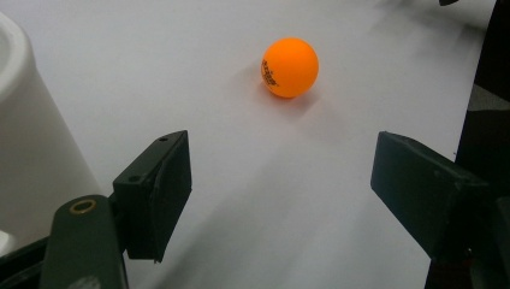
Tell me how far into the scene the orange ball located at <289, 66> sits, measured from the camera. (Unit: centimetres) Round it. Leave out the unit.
17
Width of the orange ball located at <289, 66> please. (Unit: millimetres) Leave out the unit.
38
